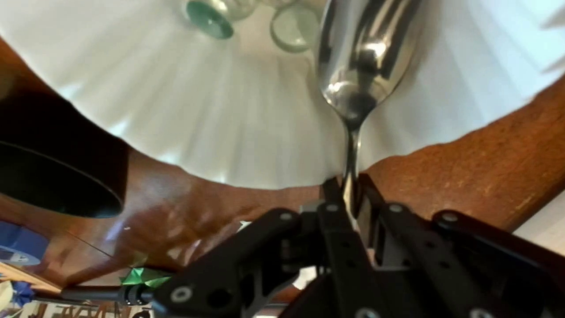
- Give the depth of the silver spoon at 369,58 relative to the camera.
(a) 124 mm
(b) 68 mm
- a
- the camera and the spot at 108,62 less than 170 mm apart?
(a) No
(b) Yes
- b
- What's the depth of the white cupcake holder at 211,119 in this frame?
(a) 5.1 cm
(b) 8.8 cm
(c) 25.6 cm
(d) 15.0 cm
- d
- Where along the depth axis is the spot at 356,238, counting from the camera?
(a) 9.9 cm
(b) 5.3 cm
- a
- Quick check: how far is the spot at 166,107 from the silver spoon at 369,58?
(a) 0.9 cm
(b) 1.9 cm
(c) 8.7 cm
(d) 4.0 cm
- c
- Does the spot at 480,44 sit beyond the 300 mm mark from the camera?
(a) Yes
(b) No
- b
